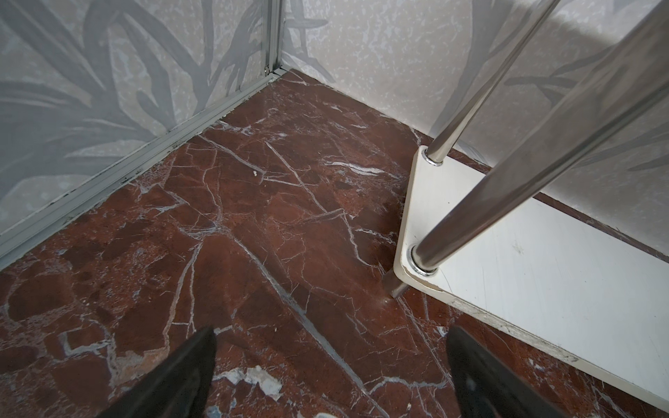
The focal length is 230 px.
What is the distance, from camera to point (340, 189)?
13.15 inches

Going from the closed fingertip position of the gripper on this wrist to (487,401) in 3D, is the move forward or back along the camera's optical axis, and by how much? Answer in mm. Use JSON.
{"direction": "back", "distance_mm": 23}

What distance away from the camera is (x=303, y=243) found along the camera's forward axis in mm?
269

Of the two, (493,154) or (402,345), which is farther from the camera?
(493,154)

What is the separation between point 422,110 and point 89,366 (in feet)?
1.891

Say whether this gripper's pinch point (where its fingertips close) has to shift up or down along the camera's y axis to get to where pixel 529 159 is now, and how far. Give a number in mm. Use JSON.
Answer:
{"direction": "up", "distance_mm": 75}

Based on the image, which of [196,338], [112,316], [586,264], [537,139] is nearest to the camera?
[196,338]

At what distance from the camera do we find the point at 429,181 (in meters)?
0.288

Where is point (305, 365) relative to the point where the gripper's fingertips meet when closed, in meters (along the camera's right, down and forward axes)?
(-0.023, 0.077, 0.109)

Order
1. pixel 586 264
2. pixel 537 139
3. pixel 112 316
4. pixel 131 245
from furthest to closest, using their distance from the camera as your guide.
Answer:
pixel 586 264 → pixel 131 245 → pixel 112 316 → pixel 537 139

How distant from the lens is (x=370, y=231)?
304 millimetres

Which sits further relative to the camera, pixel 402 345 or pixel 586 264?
pixel 586 264

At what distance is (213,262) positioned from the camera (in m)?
0.231

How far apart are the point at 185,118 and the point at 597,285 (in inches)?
23.81

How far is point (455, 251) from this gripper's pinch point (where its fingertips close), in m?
0.129

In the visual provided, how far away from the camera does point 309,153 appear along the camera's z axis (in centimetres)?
36.0

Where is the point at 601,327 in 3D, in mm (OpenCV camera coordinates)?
(260, 109, 227)

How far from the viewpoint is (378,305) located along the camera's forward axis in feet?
0.820

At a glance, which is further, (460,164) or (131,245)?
(460,164)

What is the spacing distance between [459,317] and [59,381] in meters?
0.348

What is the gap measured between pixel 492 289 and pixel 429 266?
0.070 metres

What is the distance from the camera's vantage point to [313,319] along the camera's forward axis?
0.225 meters

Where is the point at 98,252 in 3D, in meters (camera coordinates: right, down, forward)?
(-0.211, 0.037, 0.210)

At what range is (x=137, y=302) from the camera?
197 millimetres

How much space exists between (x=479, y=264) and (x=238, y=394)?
0.779ft

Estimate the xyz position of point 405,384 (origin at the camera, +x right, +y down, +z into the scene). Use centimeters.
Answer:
(6.6, 15.1, 21.4)

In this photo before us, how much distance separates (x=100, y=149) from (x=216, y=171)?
149 millimetres
